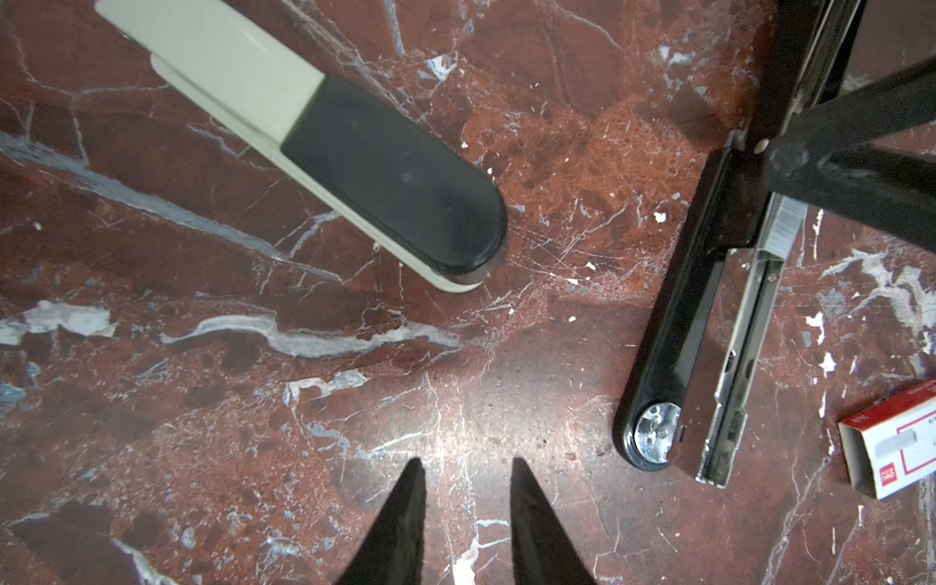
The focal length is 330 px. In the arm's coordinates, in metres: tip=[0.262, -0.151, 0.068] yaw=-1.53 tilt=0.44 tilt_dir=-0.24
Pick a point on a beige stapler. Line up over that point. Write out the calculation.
Beige stapler: at (303, 127)
Where the gripper would land: (445, 400)
Error right in the picture ≈ -0.042 m
Error up in the picture ≈ 0.093 m
Picture right, in the arm's axes = (cos(yaw), sin(yaw)) = (cos(-1.53), sin(-1.53)) = (0.041, -0.999)
Picture up, in the arm's axes = (-sin(yaw), cos(yaw)) = (0.999, 0.041)
Move = error right × picture right + error up × picture up = -0.042 × (0.041, -0.999) + 0.093 × (0.999, 0.041) = (0.091, 0.046) m
New position = tip + move = (0.262, -0.151) + (0.091, 0.046) = (0.353, -0.105) m
Length of the move = √(0.091² + 0.046²) = 0.102 m
Lined up to begin with (within 0.02 m)? 0.102 ≥ 0.02, so no
